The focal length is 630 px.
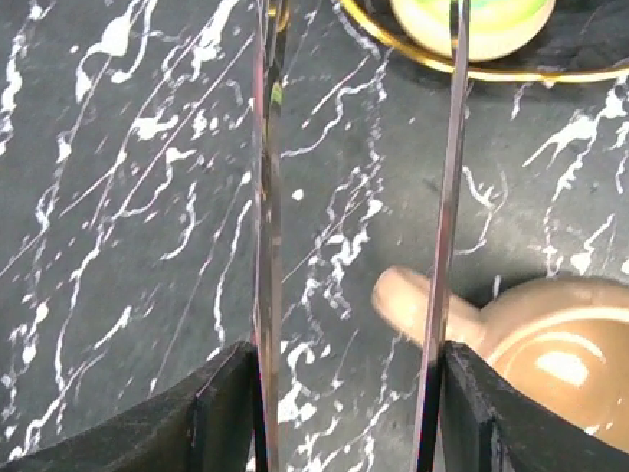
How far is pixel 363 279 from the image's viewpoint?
0.29 m

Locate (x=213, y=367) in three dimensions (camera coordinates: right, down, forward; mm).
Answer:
(-20, 26, 124)

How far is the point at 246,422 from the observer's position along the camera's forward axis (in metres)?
0.13

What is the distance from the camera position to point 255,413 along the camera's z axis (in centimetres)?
14.0

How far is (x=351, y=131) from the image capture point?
297 millimetres

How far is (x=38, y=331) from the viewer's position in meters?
0.33

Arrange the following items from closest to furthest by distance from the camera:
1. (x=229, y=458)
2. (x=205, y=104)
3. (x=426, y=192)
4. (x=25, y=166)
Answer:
(x=229, y=458)
(x=426, y=192)
(x=205, y=104)
(x=25, y=166)

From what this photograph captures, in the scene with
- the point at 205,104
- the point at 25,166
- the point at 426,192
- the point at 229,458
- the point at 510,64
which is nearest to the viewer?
the point at 229,458

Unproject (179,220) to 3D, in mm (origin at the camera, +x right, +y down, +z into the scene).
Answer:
(-65, -7, 315)

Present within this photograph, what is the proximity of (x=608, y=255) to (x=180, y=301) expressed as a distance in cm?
20.3

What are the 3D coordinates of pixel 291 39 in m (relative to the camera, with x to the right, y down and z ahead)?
(-0.010, -0.093, 0.305)

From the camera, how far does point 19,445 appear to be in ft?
1.08

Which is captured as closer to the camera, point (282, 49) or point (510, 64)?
point (510, 64)

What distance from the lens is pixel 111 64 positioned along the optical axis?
326 mm

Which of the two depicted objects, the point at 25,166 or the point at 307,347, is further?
the point at 25,166

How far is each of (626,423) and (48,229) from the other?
28.9cm

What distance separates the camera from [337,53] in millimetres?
300

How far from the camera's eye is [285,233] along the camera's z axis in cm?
30.2

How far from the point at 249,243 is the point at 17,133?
0.14 metres

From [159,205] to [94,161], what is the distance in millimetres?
41

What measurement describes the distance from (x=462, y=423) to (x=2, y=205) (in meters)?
0.30

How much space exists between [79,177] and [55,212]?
0.02 meters

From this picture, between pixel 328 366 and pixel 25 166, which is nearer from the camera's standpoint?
pixel 328 366
